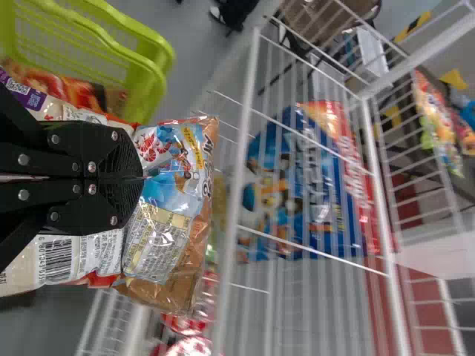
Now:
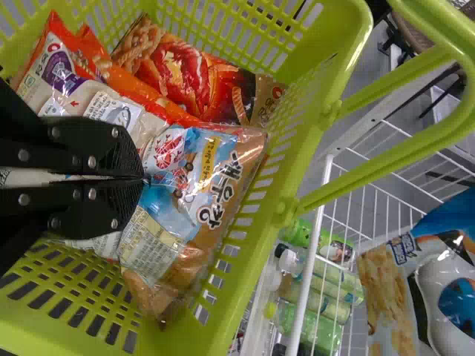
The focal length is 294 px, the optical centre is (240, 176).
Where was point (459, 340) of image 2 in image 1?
[245, 214]
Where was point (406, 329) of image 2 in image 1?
[225, 217]
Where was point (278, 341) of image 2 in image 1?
hidden
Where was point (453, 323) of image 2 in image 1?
[243, 207]
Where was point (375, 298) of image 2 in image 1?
[213, 205]
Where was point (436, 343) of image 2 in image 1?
hidden
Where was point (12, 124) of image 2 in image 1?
on the gripper
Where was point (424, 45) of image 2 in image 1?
[297, 21]
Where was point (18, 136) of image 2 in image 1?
on the gripper
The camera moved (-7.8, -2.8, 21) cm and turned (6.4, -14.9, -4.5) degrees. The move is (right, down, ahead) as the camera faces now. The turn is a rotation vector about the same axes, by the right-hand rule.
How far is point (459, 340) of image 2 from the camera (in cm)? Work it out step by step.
Same point in image 1: (245, 214)
Lens distortion: small
Corrected for the turn = (245, 214) rotated by (-6.4, 14.9, 4.5) degrees = (320, 254)
Shift in x = 320 - 459 = -139 px
Pixels from centre = 320 - 240 = 80 px
Depth = (focal length * move right - pixels from centre * move ahead) / shift = (294 * (-7.8) - 80 * 21) / (-139) = (-2293.2 - 1680) / (-139) = -3973.2 / (-139) = 28.6 cm
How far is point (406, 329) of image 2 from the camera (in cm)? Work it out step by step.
Same point in image 1: (225, 217)
Lens distortion: small
Corrected for the turn = (225, 217) rotated by (-6.4, 14.9, 4.5) degrees = (298, 254)
Shift in x = 298 - 406 = -108 px
Pixels from centre = 298 - 240 = 58 px
Depth = (focal length * move right - pixels from centre * move ahead) / shift = (294 * (-7.8) - 58 * 21) / (-108) = (-2293.2 - 1218) / (-108) = -3511.2 / (-108) = 32.5 cm
